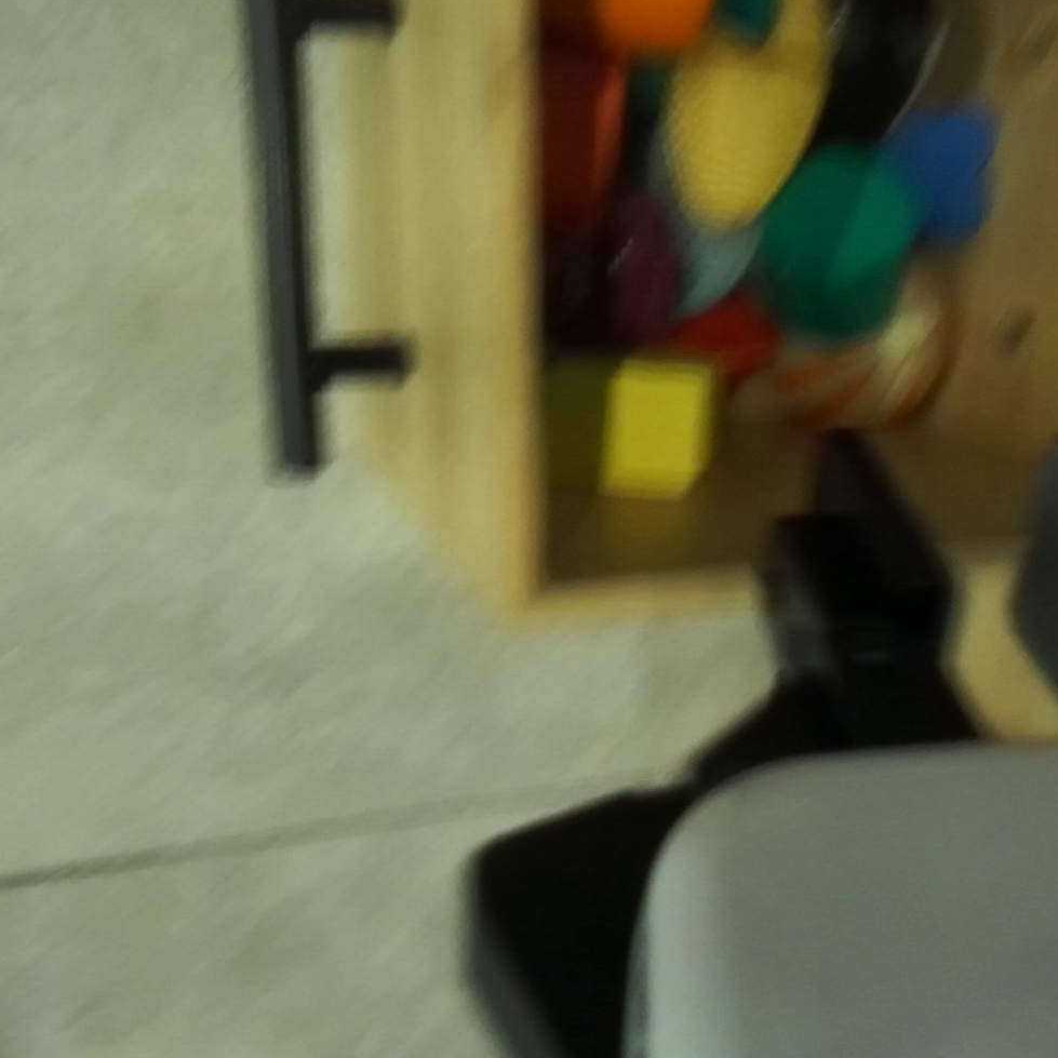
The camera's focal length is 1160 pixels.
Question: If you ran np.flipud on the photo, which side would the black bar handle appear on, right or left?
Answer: left

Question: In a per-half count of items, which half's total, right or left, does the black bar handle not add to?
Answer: right

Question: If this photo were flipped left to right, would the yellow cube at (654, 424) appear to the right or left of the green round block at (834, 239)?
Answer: right

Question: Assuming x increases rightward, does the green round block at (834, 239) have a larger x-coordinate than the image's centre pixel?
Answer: yes

